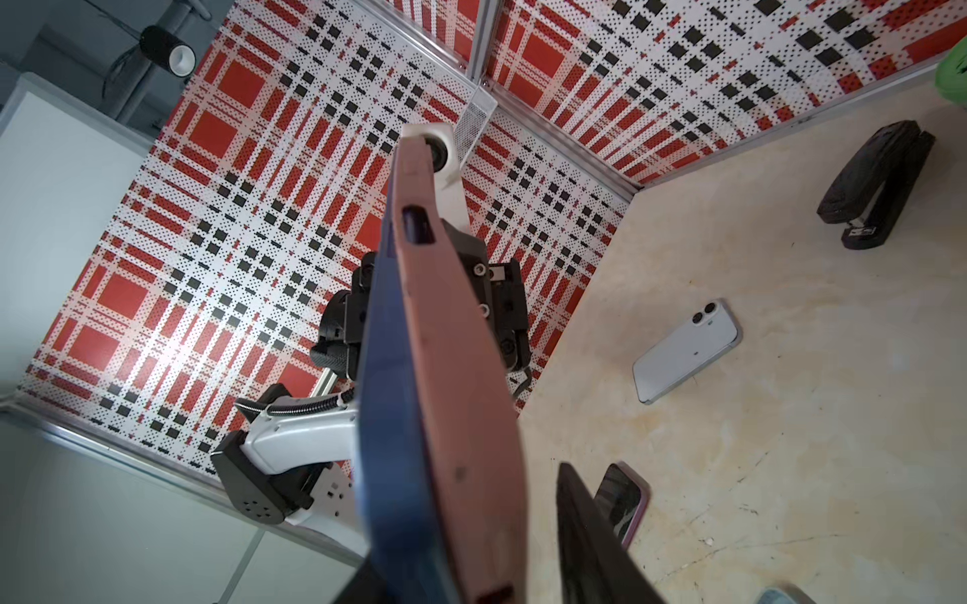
Going by the image alone, is the black stapler on the right or the left of the white phone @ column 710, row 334? Answer: right
Image-space vertical direction of the white phone relative to the black stapler: up or down? Answer: down
